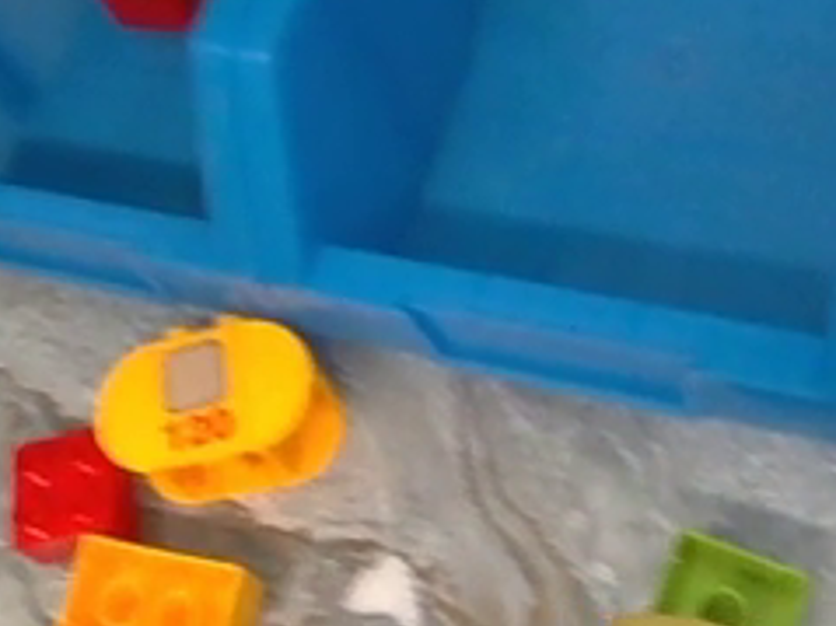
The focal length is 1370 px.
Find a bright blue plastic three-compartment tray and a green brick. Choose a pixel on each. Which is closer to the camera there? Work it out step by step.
Bright blue plastic three-compartment tray: at (596, 68), depth ≈ 41.9 cm
Green brick: at (722, 582), depth ≈ 32.0 cm
Compare the depths: 32.0 < 41.9
Closer: green brick
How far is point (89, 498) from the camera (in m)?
0.39
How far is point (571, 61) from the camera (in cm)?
42.3
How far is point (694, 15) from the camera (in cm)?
41.7
